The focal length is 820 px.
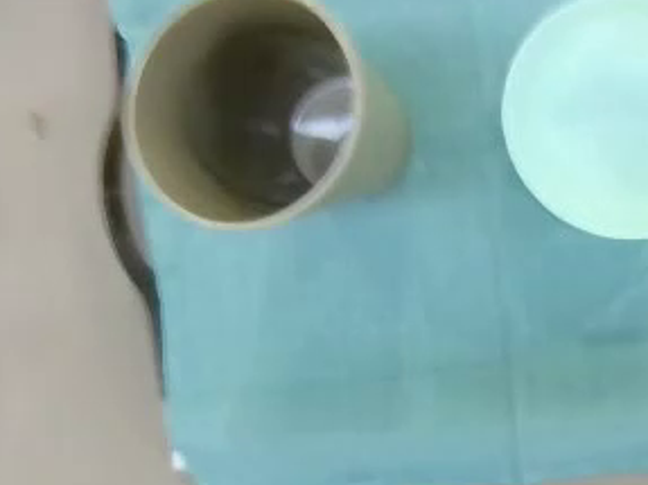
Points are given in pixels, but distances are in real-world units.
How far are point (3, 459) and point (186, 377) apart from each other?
172 millimetres

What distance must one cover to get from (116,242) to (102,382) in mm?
94

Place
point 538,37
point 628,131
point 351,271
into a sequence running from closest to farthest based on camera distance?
1. point 538,37
2. point 628,131
3. point 351,271

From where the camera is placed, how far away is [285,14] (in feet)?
1.016

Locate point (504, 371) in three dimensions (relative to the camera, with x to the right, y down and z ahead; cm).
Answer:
(9.3, 6.6, 41.3)

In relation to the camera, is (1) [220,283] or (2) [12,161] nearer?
(1) [220,283]

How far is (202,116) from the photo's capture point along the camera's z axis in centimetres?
35.3

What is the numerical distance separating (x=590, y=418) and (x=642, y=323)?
56 millimetres

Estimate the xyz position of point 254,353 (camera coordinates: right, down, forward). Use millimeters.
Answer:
(-39, 60, 446)

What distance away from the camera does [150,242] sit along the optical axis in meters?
0.463

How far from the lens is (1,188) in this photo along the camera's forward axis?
0.503m

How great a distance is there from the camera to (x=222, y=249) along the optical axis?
452 millimetres

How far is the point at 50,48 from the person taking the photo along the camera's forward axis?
48.7 cm

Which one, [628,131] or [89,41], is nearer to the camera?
[628,131]

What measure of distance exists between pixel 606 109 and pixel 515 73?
0.211ft

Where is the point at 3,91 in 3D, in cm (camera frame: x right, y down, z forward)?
(-20.6, -10.1, 49.8)

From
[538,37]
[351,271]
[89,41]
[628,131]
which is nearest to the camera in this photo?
[538,37]

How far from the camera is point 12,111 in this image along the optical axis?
1.631 ft

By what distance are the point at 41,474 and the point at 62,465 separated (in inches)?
0.77

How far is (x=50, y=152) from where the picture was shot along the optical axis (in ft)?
1.610

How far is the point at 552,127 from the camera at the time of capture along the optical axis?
15.60 inches

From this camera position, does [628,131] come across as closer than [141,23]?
Yes

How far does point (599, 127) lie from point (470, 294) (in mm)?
109
